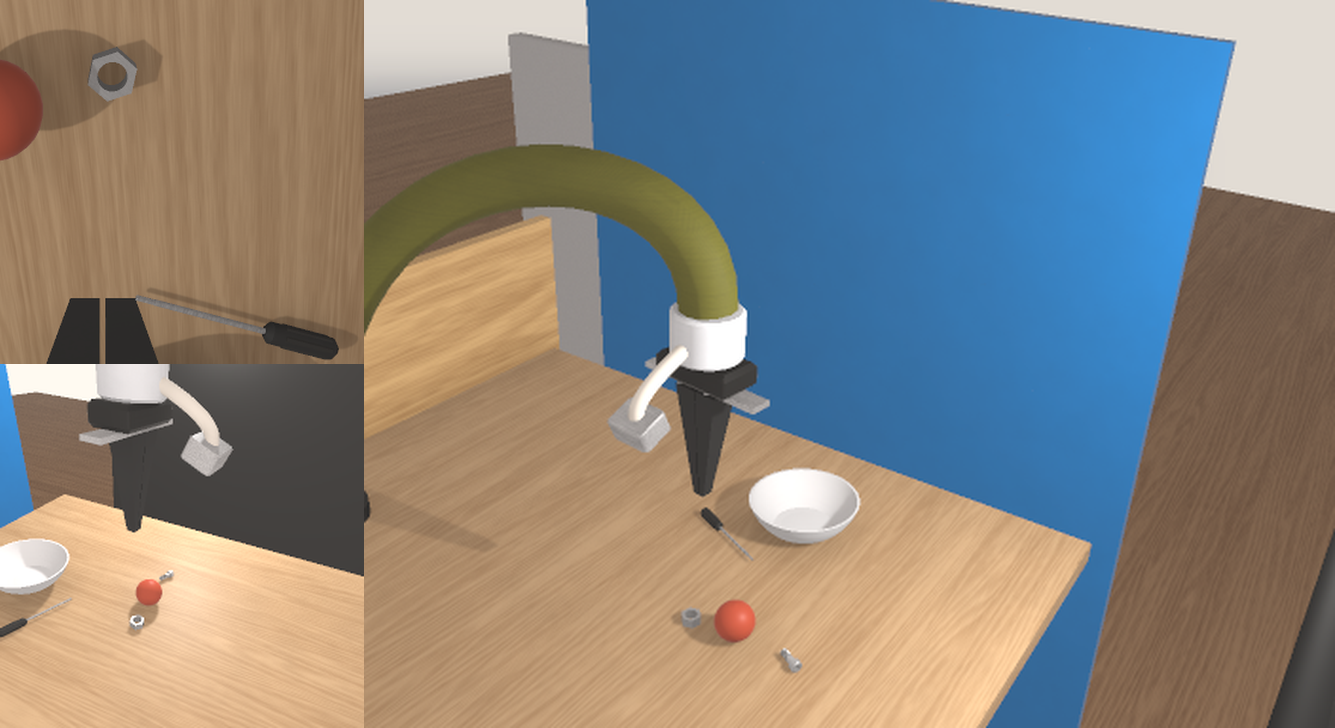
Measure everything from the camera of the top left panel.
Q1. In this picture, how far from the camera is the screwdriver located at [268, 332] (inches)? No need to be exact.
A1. 13 inches

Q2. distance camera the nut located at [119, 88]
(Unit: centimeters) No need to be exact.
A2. 26 centimeters

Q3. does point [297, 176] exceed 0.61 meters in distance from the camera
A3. no

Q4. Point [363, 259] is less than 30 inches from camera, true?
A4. yes

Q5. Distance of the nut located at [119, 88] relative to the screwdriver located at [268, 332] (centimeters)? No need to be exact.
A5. 15 centimeters

